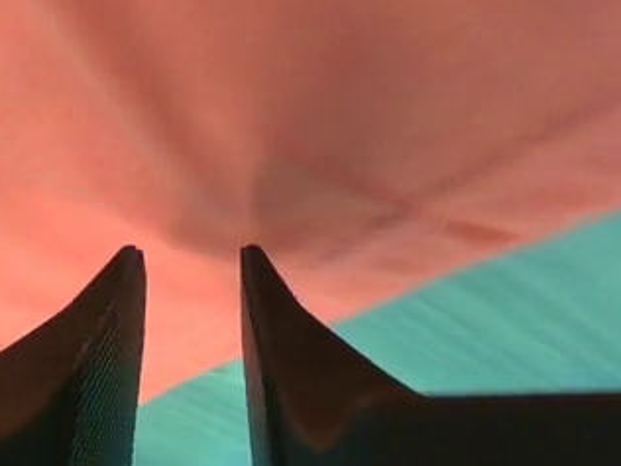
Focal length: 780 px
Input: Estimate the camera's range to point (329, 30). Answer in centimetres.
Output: Approx. 11.4 centimetres.
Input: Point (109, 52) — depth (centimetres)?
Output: Approx. 12.3 centimetres.
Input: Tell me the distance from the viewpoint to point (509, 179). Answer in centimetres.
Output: Approx. 13.8 centimetres.
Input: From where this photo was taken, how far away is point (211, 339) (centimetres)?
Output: Approx. 20.5 centimetres.
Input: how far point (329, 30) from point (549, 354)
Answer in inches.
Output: Approx. 4.2 inches.
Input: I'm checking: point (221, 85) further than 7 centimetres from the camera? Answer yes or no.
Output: Yes.
